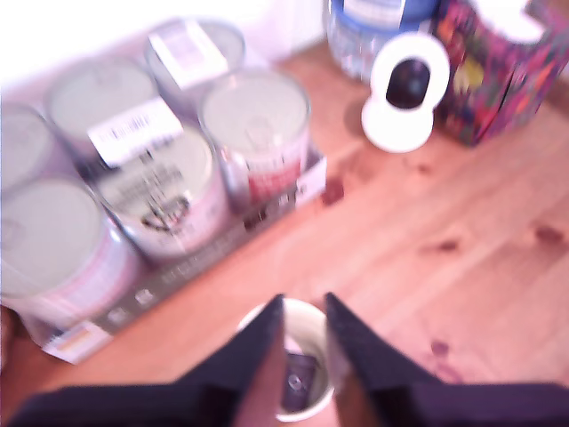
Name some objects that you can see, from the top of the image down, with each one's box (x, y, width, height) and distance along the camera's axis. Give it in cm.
1. colorful tissue box: [434, 0, 135, 146], 40.6 cm
2. clear plastic water bottle: [326, 0, 112, 83], 50.0 cm
3. metal food can: [145, 20, 100, 97], 41.1 cm
4. cardboard can tray: [3, 29, 324, 335], 34.8 cm
5. metal food can: [45, 58, 114, 105], 36.9 cm
6. small black object: [386, 60, 44, 49], 41.6 cm
7. metal food can: [199, 70, 111, 135], 35.2 cm
8. metal food can: [1, 103, 78, 89], 33.5 cm
9. metal food can: [97, 125, 134, 135], 31.2 cm
10. metal food can: [1, 179, 142, 151], 28.8 cm
11. white cup: [237, 298, 97, 125], 32.1 cm
12. small black object: [282, 353, 35, 60], 32.7 cm

